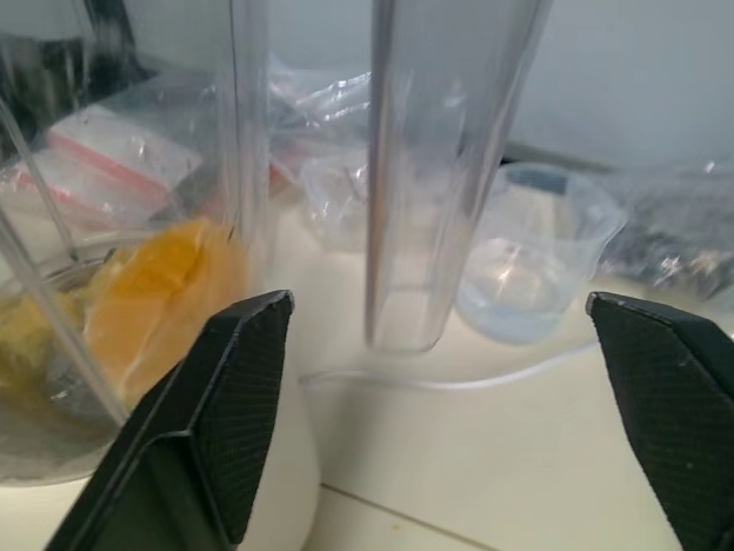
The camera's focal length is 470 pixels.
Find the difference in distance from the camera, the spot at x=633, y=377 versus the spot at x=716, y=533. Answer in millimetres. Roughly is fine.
21 millimetres
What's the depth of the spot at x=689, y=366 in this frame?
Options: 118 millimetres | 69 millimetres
69 millimetres
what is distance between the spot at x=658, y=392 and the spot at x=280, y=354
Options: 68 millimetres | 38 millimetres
68 millimetres
